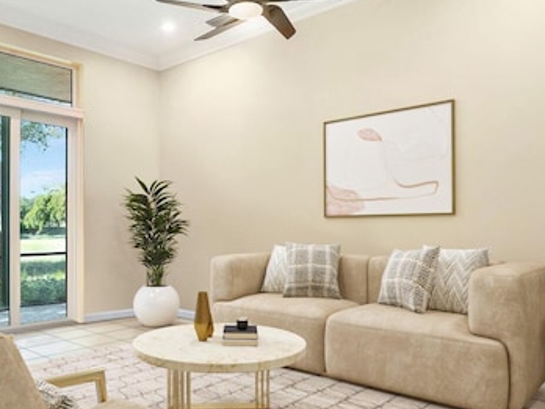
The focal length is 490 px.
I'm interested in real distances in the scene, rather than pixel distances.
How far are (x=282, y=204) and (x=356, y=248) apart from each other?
942 millimetres

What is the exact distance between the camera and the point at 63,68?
5446mm

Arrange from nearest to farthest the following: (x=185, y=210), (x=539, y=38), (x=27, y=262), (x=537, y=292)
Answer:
1. (x=537, y=292)
2. (x=539, y=38)
3. (x=27, y=262)
4. (x=185, y=210)

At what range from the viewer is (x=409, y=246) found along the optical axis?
14.2ft

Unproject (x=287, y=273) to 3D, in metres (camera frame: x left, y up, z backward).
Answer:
(-0.11, -0.61, -4.30)

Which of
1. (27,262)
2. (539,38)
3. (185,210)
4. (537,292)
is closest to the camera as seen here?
(537,292)

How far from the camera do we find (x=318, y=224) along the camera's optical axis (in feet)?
16.0

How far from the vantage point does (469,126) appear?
4084mm

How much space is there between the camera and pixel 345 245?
468 centimetres

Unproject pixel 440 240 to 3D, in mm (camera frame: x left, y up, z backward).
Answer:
(-1334, -301, -4159)

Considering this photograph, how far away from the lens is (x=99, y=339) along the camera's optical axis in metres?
4.64

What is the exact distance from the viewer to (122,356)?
13.3 ft

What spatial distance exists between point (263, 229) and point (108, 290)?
2.05 meters

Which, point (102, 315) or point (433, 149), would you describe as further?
point (102, 315)

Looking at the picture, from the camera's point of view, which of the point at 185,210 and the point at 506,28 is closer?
the point at 506,28

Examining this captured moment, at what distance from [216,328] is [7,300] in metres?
2.98

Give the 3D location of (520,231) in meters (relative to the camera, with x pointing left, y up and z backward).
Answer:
(-1.78, -0.20, -3.83)

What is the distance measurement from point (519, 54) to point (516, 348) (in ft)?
7.14

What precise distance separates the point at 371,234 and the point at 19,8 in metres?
4.18

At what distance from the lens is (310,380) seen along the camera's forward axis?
3587 millimetres

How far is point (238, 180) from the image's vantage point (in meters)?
5.51

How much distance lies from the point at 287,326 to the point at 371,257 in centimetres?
98

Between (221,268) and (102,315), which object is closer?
(221,268)
